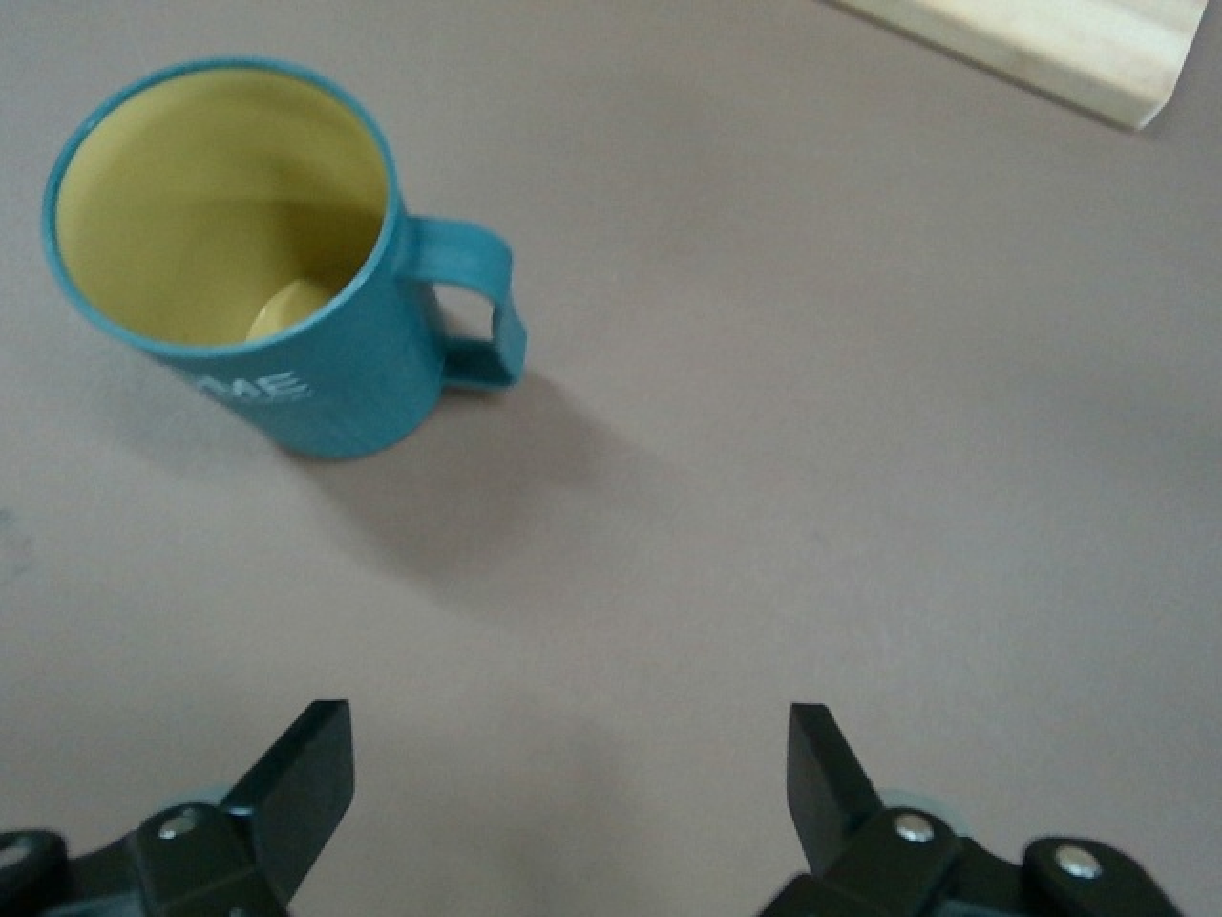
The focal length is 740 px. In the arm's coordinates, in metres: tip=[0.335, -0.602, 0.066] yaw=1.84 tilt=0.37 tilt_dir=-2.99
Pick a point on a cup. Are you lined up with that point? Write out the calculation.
Cup: pixel (231, 230)
Going straight down, the gripper lands at: (575, 725)
Error right in the picture ≈ -0.108 m
Error up in the picture ≈ 0.152 m
Picture right, in the arm's axes = (cos(yaw), sin(yaw)) = (cos(1.84), sin(1.84)) = (-0.266, 0.964)
Picture up, in the arm's axes = (-sin(yaw), cos(yaw)) = (-0.964, -0.266)
Move = error right * picture right + error up * picture up = -0.108 * (-0.266, 0.964) + 0.152 * (-0.964, -0.266) = (-0.118, -0.145) m
Target = tip + move = (0.335, -0.602) + (-0.118, -0.145) = (0.217, -0.747) m
Distance to move = sqrt((-0.118)^2 + (-0.145)^2) = 0.187 m
Lined up (within 0.02 m)? 0.187 >= 0.02, so no
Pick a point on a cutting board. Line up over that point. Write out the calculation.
Cutting board: pixel (1110, 58)
Going straight down, the gripper lands at: (575, 725)
Error right in the picture ≈ 0.217 m
Error up in the picture ≈ 0.252 m
Picture right, in the arm's axes = (cos(yaw), sin(yaw)) = (cos(1.84), sin(1.84)) = (-0.266, 0.964)
Picture up, in the arm's axes = (-sin(yaw), cos(yaw)) = (-0.964, -0.266)
Move = error right * picture right + error up * picture up = 0.217 * (-0.266, 0.964) + 0.252 * (-0.964, -0.266) = (-0.301, 0.142) m
Target = tip + move = (0.335, -0.602) + (-0.301, 0.142) = (0.034, -0.460) m
Distance to move = sqrt((-0.301)^2 + 0.142^2) = 0.333 m
Lined up before moving (within 0.02 m)? 0.333 >= 0.02, so no
